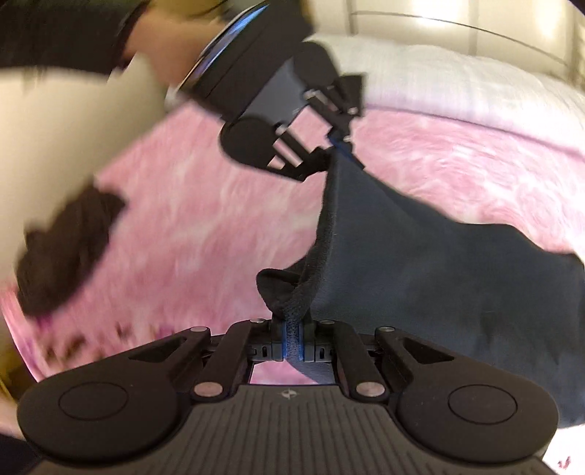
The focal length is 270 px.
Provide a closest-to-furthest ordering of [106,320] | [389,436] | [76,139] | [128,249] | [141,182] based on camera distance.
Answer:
[389,436] < [106,320] < [128,249] < [141,182] < [76,139]

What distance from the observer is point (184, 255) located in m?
0.374

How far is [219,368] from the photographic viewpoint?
66 millimetres

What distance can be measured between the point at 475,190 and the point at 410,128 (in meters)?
0.228

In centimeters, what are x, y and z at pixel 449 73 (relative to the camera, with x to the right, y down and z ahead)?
(44.8, -49.4, 52.0)

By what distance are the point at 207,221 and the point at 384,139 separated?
38.6cm

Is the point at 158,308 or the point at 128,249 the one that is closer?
the point at 158,308

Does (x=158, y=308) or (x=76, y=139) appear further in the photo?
(x=76, y=139)

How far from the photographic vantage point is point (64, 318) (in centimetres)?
32.0

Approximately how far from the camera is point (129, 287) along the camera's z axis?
350 millimetres

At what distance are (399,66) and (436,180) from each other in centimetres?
44.8

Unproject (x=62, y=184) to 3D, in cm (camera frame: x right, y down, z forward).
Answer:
(-89.4, -26.8, 76.3)

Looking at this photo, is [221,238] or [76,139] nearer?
[221,238]

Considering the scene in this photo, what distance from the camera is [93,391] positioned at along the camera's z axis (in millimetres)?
47

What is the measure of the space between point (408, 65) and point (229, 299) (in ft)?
2.496

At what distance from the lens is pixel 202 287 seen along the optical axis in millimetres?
334

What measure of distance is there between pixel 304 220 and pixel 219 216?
136 millimetres

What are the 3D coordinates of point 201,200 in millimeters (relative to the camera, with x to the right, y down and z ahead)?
(-151, -89, 447)

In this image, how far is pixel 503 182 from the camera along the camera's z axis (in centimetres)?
38.3

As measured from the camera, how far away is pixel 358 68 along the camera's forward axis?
638 mm

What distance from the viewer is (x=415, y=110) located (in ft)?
1.914

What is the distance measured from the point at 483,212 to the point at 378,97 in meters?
0.457

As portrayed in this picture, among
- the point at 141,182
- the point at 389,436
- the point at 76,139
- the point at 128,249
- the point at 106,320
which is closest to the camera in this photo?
the point at 389,436
